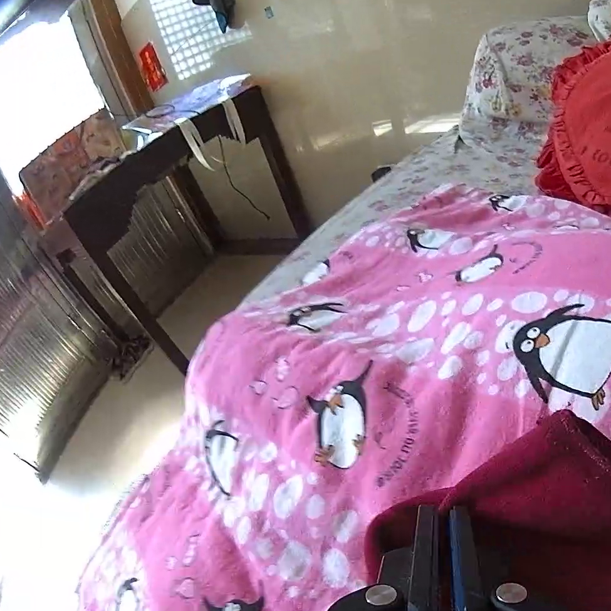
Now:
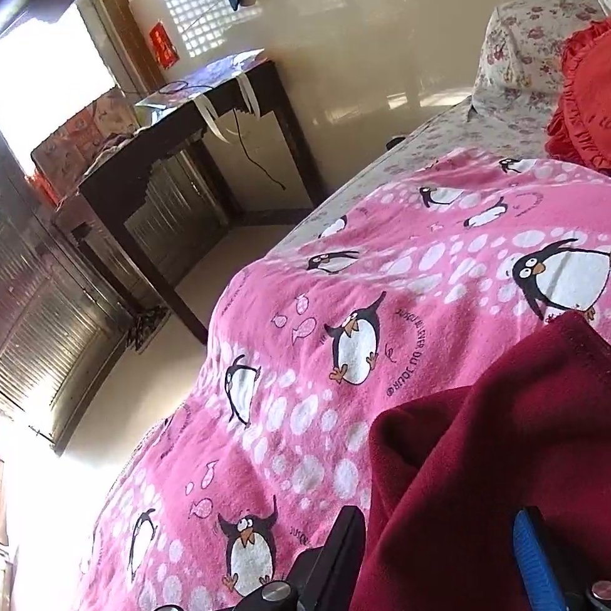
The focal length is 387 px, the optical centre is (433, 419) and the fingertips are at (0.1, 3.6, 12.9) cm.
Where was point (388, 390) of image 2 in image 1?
[378, 479]
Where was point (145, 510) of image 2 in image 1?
[128, 577]
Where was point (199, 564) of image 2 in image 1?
out of view
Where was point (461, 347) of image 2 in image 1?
[458, 433]
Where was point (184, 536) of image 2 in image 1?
out of view
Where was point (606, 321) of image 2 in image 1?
out of view
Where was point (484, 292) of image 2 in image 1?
[482, 367]
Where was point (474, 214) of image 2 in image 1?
[466, 264]
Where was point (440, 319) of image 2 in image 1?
[433, 398]
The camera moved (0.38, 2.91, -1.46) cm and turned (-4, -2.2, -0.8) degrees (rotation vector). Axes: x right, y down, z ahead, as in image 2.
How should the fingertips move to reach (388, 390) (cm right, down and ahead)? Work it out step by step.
Same point in image 1: (378, 479)
Lens distortion: small
With the camera's turn undone = (378, 479) rotated by (4, 2.2, 0.8) degrees = (393, 451)
Parallax in y = 451 - 390 = 61 px
Pixels from centre = 451 - 419 = 32 px
Depth = (focal length * move down - pixels from centre * move ahead) / parallax = (387 * 2.91 - 32 * (-1.46)) / 61 = (1126.17 - (-46.72)) / 61 = 1172.89 / 61 = 19.2 cm
Right of the camera = (x - centre x) * depth / focal length = (388 - 433) * 19.2 / 387 = -2.2 cm
Down from the camera = (y - centre y) * depth / focal length = (390 - 419) * 19.2 / 387 = -1.4 cm
From the fingertips = (right, down, depth) - fingertips = (-2.2, -1.4, 19.2) - (0.1, 3.6, 12.9) = (-2.3, -5.0, 6.3) cm
Would the fingertips close on that exact spot? no
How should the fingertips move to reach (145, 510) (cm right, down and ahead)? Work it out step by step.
Same point in image 1: (128, 577)
Lens distortion: too large to triangulate
Depth by eye ~ 23.3 cm
Right of the camera ~ -22.4 cm
Down from the camera ~ 7.0 cm
From the fingertips = (right, down, depth) - fingertips = (-22.4, 7.0, 23.3) - (0.1, 3.6, 12.9) = (-22.5, 3.4, 10.4) cm
Would the fingertips close on that exact spot? no
